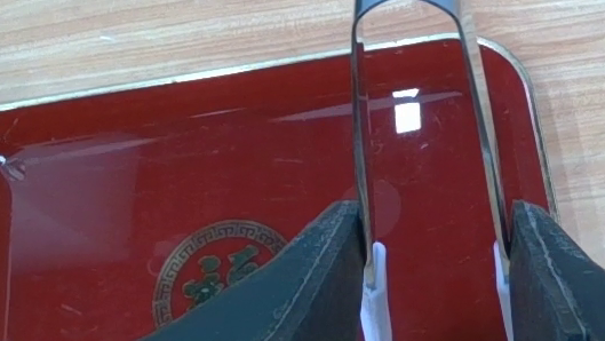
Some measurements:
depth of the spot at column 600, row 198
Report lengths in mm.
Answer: 256 mm
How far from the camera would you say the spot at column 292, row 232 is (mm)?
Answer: 278 mm
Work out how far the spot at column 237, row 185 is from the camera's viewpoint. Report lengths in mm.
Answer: 291 mm
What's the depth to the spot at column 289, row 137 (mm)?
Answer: 292 mm
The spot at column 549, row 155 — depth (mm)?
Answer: 266 mm
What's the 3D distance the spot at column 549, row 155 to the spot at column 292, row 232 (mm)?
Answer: 100 mm
